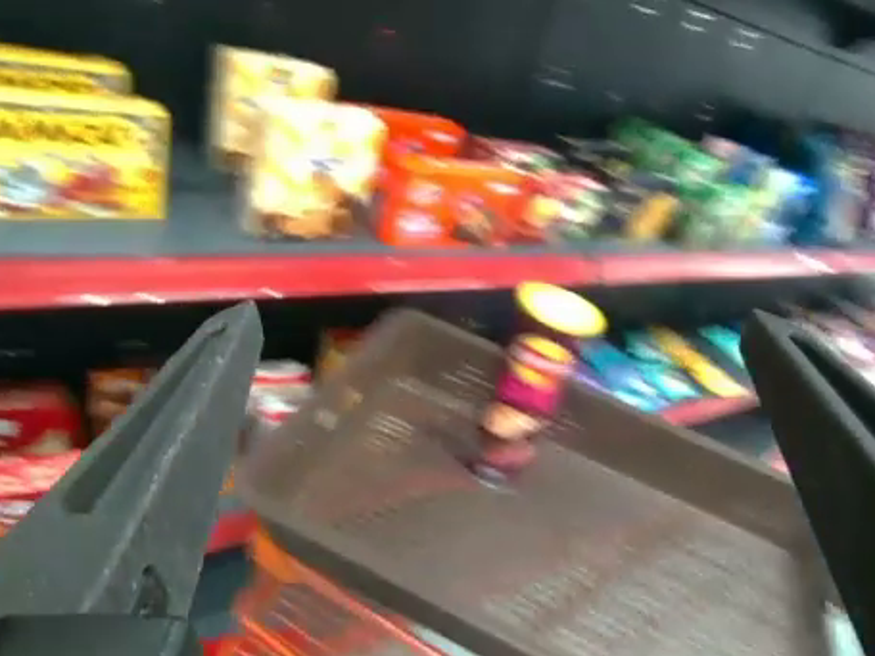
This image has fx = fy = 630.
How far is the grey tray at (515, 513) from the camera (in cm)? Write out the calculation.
Real size ~ 51.6 cm
Edge pixels: (296, 416), (824, 651)
Size in the image = sqrt((824 - 296)**2 + (651 - 416)**2) = 578 px
Depth = focal length * real size / size in the image = 630 * 51.6 / 578 = 56.2 cm
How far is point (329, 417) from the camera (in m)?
0.574
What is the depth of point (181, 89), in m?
0.737
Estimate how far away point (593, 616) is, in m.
0.542
